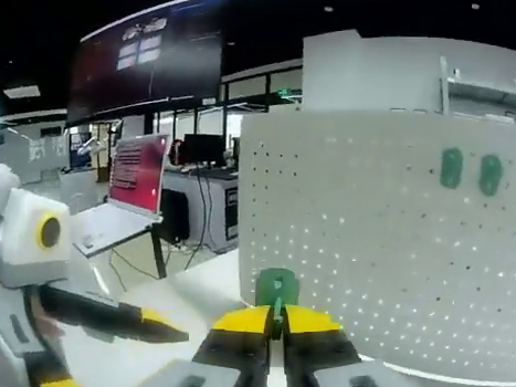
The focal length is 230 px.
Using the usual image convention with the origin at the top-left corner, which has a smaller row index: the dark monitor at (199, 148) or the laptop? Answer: the dark monitor
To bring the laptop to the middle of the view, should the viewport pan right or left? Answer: left
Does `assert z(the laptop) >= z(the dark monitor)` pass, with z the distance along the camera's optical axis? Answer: no
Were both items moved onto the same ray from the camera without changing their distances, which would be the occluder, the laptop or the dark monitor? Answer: the laptop
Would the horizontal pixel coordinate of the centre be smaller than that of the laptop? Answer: no
